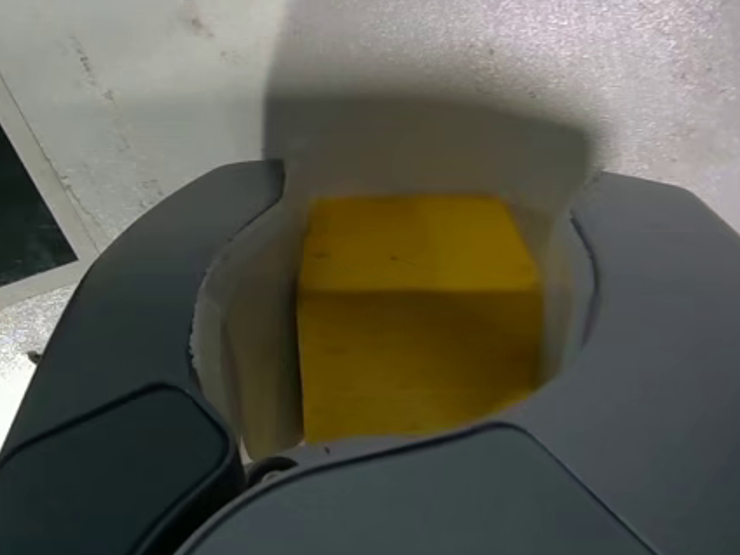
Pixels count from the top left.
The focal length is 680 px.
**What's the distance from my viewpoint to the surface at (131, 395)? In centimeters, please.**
7.3 cm

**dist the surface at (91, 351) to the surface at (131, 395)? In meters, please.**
0.009 m

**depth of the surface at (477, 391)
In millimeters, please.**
117 mm

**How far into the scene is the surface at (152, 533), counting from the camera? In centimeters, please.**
6.2 cm

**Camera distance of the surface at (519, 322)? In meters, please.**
0.113 m

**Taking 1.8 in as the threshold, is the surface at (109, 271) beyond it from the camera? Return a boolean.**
true

